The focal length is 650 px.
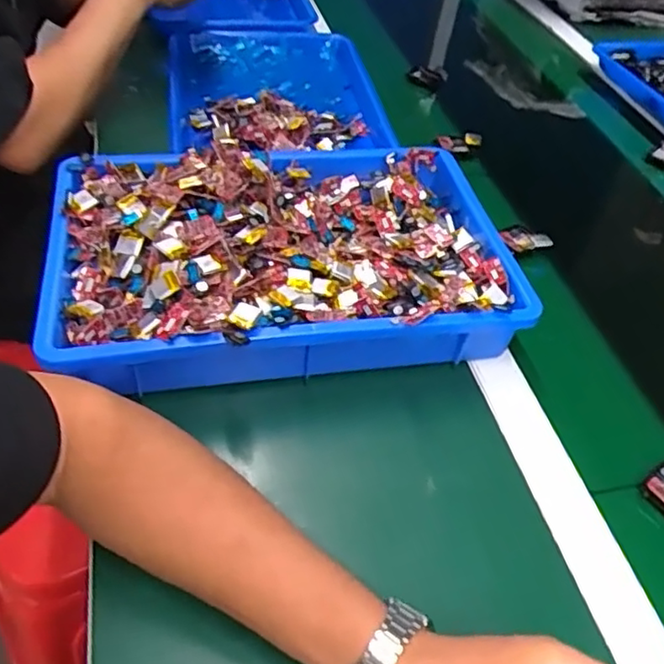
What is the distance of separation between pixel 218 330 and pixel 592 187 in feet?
5.554

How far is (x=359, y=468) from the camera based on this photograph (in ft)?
1.544

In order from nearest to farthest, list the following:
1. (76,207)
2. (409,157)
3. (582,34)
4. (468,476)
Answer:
(468,476) < (76,207) < (409,157) < (582,34)

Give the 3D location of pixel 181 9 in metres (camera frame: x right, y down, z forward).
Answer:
(-0.205, -0.440, 0.885)

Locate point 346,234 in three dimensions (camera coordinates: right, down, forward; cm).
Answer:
(1.3, -8.5, 56.9)

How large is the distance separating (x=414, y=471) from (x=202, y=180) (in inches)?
11.50

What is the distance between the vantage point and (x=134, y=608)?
14.69 inches

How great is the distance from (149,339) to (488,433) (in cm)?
25.5

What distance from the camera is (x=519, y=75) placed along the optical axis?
1183mm

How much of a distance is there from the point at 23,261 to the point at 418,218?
1.593 feet

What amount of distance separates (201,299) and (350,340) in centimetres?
11.0

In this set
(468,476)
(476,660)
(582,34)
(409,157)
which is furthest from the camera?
(582,34)

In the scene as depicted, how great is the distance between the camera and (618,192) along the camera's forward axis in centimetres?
177.4

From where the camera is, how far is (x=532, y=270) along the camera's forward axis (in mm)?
639

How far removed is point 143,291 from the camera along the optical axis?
47.0 cm

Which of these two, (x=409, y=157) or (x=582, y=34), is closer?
(x=409, y=157)

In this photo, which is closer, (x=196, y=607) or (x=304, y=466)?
(x=196, y=607)

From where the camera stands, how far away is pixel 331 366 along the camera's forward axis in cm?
50.1

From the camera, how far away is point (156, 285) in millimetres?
459

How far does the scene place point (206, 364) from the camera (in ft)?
1.517

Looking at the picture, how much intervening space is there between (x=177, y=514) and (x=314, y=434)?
0.160 metres

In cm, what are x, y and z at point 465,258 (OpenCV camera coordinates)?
(11.3, -6.2, 54.8)
